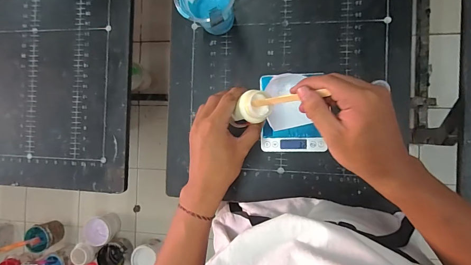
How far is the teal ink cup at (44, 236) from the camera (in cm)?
144.4
